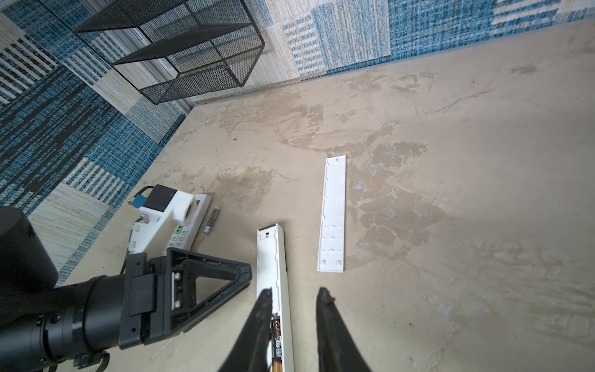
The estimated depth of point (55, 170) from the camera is 48.0 cm.
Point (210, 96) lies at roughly 63.3 cm from the camera.
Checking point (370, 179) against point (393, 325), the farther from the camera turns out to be point (370, 179).
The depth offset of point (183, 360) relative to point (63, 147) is -24.7 cm.
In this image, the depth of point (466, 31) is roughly 33.7 cm.
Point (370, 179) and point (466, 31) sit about 29.7 cm from each other.
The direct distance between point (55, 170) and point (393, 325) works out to 71.6 cm.
